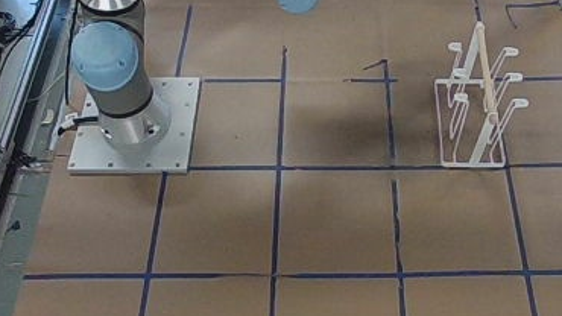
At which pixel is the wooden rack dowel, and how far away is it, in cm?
(489, 97), 104.7 cm
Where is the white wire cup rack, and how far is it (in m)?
(473, 117), 1.232 m
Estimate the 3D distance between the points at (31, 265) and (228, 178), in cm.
40.9
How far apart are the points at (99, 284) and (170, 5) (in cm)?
74.7
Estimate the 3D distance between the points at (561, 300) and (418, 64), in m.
0.615
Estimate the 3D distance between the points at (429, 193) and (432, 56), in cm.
37.4
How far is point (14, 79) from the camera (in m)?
2.164
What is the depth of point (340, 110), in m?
1.257
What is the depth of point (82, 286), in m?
1.055
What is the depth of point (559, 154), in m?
1.188
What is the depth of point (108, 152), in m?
1.185
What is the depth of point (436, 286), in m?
1.048
